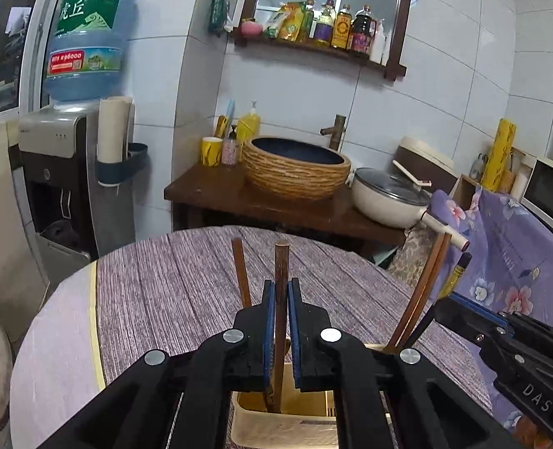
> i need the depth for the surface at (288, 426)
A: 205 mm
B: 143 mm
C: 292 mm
B: 143 mm
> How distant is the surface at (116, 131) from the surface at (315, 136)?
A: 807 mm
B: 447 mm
A: 807 mm
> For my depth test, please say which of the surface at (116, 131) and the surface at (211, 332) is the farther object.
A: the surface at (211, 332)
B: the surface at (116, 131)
B: the surface at (116, 131)
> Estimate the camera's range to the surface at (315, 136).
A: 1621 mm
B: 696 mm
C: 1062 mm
C: 1062 mm
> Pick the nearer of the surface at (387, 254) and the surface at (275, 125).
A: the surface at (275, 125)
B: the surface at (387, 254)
B: the surface at (387, 254)
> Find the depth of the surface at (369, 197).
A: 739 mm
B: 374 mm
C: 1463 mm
A: 739 mm
